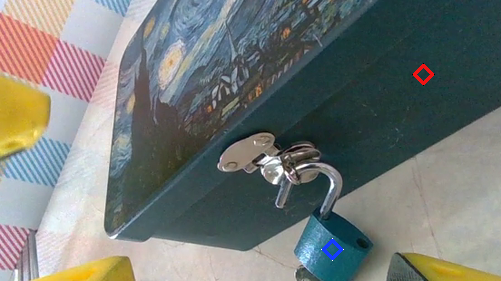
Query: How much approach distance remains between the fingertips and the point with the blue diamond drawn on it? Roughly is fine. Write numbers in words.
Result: three centimetres
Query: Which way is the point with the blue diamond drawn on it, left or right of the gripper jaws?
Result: right
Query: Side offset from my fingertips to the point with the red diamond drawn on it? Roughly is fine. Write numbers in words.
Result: right: five centimetres
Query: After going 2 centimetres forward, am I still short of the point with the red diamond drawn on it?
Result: yep
